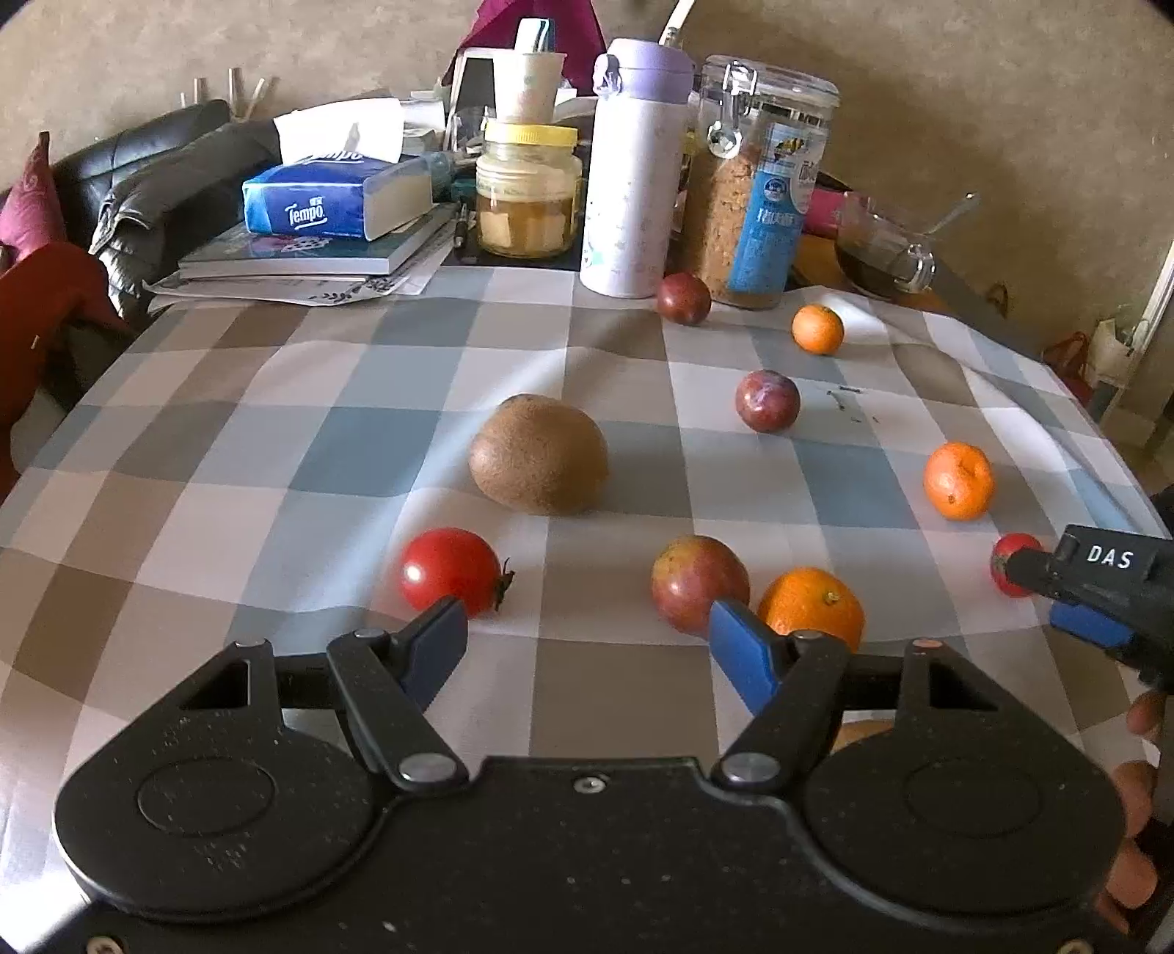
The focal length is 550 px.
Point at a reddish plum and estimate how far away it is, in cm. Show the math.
Location: (699, 584)
Opposite edges: (657, 612), (735, 554)
Apparent size = √((735 - 657)² + (612 - 554)²) = 97 px
Physical size ≈ 3.4 cm
Depth = focal length × physical size / apparent size = 550 × 3.4 / 97 = 19.3 cm
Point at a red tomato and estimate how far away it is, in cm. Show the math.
Location: (450, 571)
Opposite edges: (397, 565), (512, 578)
Apparent size = √((512 - 397)² + (578 - 565)²) = 116 px
Physical size ≈ 4.1 cm
Depth = focal length × physical size / apparent size = 550 × 4.1 / 116 = 19.4 cm
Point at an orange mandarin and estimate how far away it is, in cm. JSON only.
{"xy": [811, 610], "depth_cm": 17.5}
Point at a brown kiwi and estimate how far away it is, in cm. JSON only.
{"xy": [540, 453], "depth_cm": 20.8}
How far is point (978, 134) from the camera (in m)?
1.087
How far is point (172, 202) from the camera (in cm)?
45.9
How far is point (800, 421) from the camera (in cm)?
30.3
